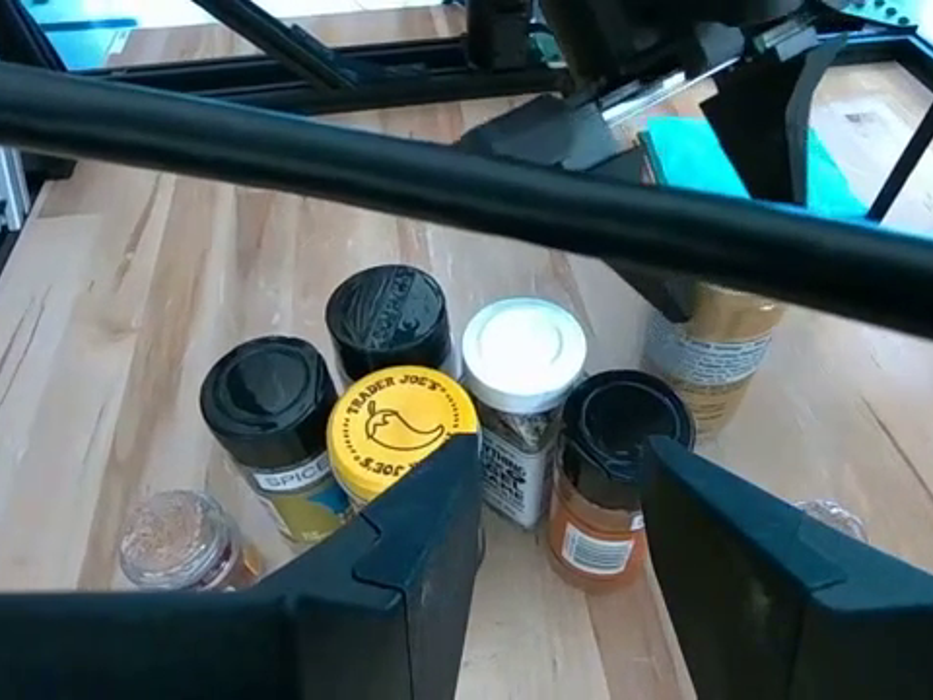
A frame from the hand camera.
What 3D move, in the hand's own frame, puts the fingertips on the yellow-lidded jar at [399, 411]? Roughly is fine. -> Using the gripper's own axes, the move from the fingertips to the yellow-lidded jar at [399, 411] is 4 centimetres to the left, 3 centimetres down and 9 centimetres forward.
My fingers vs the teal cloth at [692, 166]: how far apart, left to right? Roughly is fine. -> Approximately 12 centimetres to the right.
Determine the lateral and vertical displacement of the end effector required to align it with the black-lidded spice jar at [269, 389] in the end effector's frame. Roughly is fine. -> The gripper should go 9 centimetres to the left and 3 centimetres down.
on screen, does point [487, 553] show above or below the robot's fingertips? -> Point [487, 553] appears below the robot's fingertips in the picture.
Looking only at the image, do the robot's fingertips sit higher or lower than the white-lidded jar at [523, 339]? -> The robot's fingertips are lower in the image.
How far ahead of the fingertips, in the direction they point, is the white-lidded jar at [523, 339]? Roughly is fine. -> Estimated 12 centimetres.
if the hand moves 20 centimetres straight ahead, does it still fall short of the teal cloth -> yes
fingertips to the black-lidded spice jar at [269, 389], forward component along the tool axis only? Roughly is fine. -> 10 centimetres from the fingertips.
